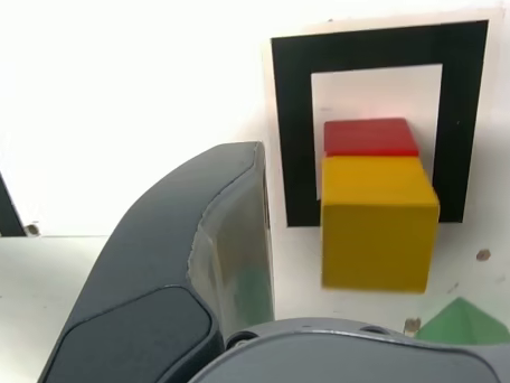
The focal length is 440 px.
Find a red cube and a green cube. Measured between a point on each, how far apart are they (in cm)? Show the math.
Red cube: at (369, 136), depth: about 20.1 cm
Green cube: at (459, 320), depth: about 26.5 cm
Difference across the image: about 12.7 cm
Depth difference = 26.5 - 20.1 = 6.4 cm
Total distance = sqrt(difference across the image^2 + depth difference^2) = sqrt(12.7^2 + 6.4^2) = 14.2 cm
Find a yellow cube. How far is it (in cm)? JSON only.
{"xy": [378, 223], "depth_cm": 16.1}
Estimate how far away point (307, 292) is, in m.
0.278
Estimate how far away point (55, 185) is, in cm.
26.2
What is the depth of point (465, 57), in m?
0.202
